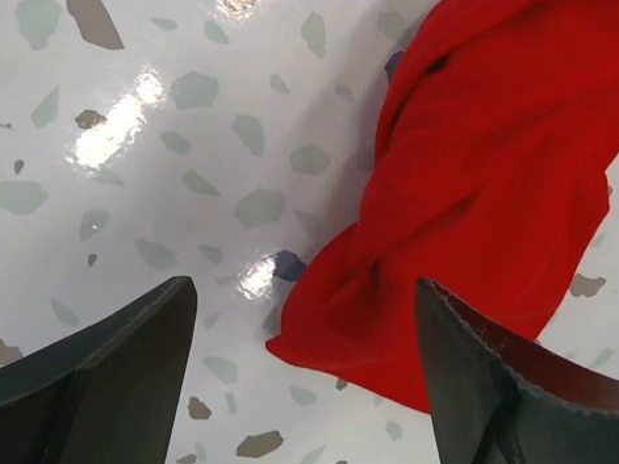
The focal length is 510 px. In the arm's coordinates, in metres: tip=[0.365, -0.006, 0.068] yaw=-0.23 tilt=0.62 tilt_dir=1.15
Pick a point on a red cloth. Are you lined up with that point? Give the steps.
Red cloth: at (561, 42)
Where the gripper would land if lowered straight down: (288, 229)
Offset right in the image ≈ 0.091 m
Offset up in the image ≈ 0.072 m
Image right, in the arm's axes = (cos(yaw), sin(yaw)) = (cos(-0.23), sin(-0.23)) = (0.974, -0.228)
Image up, in the arm's axes = (-sin(yaw), cos(yaw)) = (0.228, 0.974)
Move = offset right × image right + offset up × image up = 0.091 × (0.974, -0.228) + 0.072 × (0.228, 0.974) = (0.105, 0.049) m
Goal = tip + move = (0.365, -0.006) + (0.105, 0.049) = (0.470, 0.043) m
Distance to move = √(0.105² + 0.049²) = 0.116 m
Lined up (within 0.02 m)? 0.116 ≥ 0.02, so no
